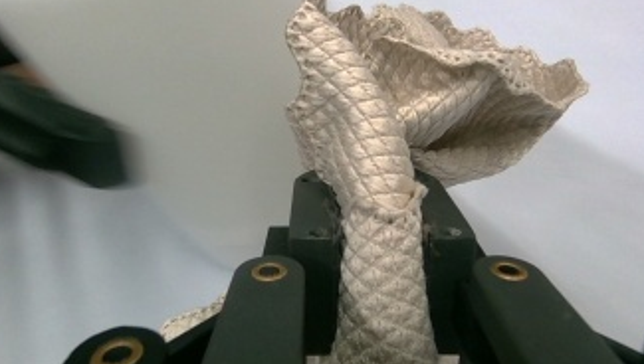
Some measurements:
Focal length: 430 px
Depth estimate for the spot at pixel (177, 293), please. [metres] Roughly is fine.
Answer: About 0.18 metres
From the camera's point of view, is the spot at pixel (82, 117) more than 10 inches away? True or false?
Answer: False
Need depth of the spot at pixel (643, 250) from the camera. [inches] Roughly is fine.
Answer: About 6 inches
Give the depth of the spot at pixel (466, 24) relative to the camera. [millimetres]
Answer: About 238 millimetres
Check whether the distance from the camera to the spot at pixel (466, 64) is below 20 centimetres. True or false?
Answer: True
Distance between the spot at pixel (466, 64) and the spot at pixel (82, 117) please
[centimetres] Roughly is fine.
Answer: About 10 centimetres
